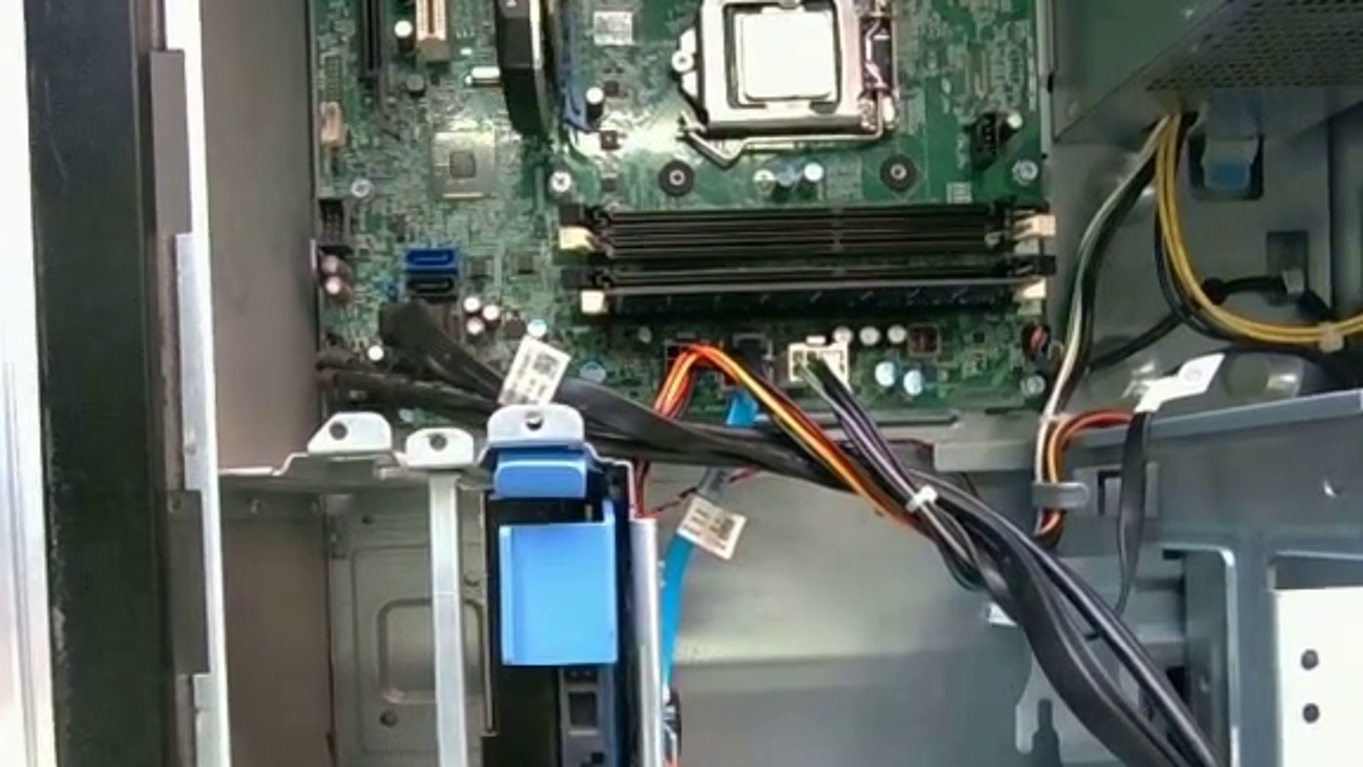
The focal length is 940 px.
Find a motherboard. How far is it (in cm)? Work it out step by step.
Location: (609, 152)
Opposite edges: (318, 178), (1042, 178)
Apparent size = 1042 - 318 = 724 px
True size ≈ 24.4 cm
Depth = focal length × true size / apparent size = 940 × 24.4 / 724 = 31.7 cm
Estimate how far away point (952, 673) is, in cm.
33.6
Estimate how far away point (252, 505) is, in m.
0.249
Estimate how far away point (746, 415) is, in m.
0.279
